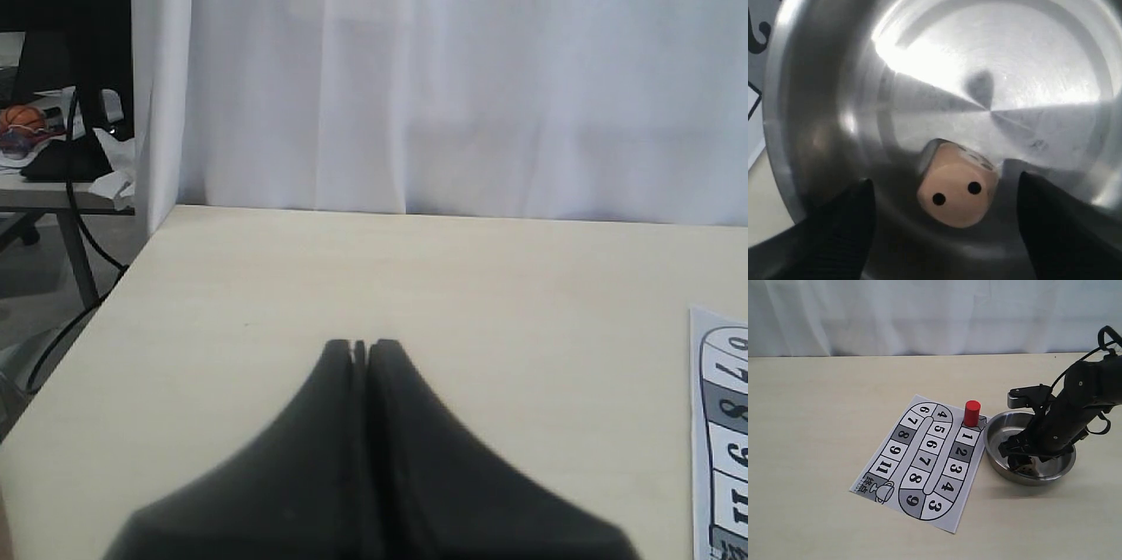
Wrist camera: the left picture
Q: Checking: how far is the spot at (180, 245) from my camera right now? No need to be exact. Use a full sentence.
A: In camera coordinates, the spot at (180, 245) has a depth of 24 inches.
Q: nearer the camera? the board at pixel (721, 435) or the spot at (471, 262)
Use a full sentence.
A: In this photo, of the board at pixel (721, 435) and the spot at (471, 262), the one closer to the camera is the board at pixel (721, 435).
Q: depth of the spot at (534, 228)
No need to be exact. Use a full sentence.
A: The camera depth at the spot at (534, 228) is 26 inches.
